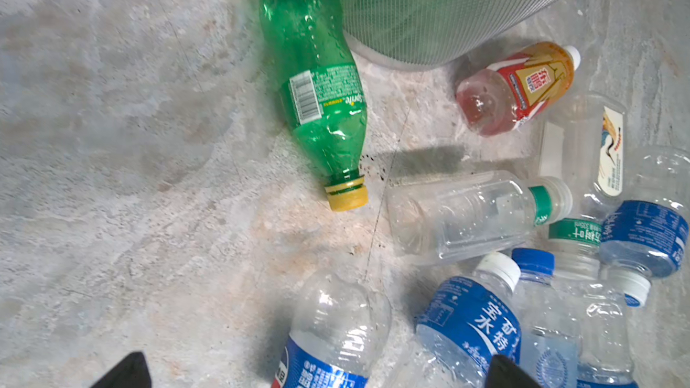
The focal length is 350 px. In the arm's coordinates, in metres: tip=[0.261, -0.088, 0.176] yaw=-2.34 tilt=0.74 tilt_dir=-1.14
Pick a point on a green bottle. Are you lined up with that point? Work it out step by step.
Green bottle: pixel (301, 12)
Where the gripper would land, going straight down: (237, 295)
Offset right in the picture: about 0.030 m
Offset up in the picture: about 0.181 m
Picture right, in the arm's axes = (cos(yaw), sin(yaw)) = (cos(-2.34), sin(-2.34)) = (-0.696, -0.718)
Picture up, in the arm's axes = (-sin(yaw), cos(yaw)) = (0.718, -0.696)
Move = offset right * picture right + offset up * picture up = 0.030 * (-0.696, -0.718) + 0.181 * (0.718, -0.696) = (0.109, -0.148) m
Target = tip + move = (0.261, -0.088) + (0.109, -0.148) = (0.370, -0.236) m
Length of the move = sqrt(0.109^2 + (-0.148)^2) = 0.184 m
Lined up (within 0.02 m)? 0.184 >= 0.02, so no
